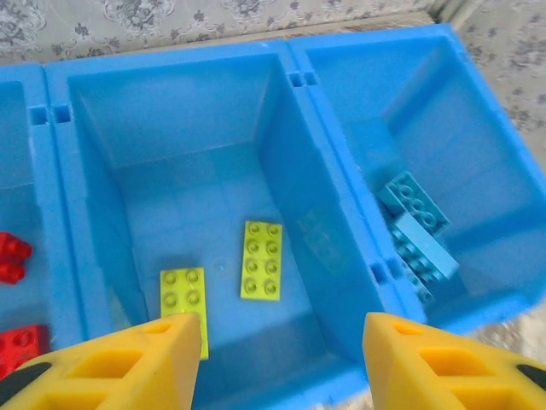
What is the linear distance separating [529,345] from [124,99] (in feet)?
1.33

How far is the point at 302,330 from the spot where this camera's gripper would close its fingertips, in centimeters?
19.3

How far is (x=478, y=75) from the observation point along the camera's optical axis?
0.27 meters

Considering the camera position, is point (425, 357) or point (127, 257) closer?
point (425, 357)

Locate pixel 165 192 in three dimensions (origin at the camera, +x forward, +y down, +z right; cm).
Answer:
(28.9, -1.1, -9.6)

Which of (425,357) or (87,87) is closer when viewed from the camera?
(425,357)

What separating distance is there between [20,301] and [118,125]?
0.477 feet

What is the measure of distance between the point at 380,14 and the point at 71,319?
1.663 feet

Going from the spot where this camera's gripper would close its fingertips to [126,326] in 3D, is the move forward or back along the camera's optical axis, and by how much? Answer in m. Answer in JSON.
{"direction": "forward", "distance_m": 0.085}

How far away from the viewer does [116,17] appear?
0.32 meters

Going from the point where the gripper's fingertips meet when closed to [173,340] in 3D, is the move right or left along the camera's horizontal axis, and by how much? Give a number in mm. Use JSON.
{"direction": "left", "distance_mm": 24}

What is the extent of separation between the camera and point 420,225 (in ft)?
0.97

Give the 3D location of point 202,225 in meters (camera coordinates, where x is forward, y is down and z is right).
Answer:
(0.287, 0.017, -0.064)

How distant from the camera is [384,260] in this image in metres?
0.19

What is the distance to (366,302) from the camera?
0.20 m

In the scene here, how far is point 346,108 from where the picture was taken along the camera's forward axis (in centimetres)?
32.5

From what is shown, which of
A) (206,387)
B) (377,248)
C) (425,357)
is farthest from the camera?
(206,387)

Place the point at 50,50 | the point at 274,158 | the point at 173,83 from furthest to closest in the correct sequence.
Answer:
the point at 50,50, the point at 274,158, the point at 173,83

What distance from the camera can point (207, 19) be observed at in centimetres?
36.3

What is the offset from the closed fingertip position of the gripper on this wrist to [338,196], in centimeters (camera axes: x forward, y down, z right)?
(10.7, -4.1, 3.5)

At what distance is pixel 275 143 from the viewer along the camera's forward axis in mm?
272

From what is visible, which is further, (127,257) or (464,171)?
(464,171)

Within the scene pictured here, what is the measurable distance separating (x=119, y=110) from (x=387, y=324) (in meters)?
0.22

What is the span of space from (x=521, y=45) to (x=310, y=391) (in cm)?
49.8

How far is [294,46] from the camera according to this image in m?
0.23

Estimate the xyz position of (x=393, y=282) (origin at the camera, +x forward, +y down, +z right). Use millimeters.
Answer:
(186, 43, 65)

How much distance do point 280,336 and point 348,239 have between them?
4.60 inches
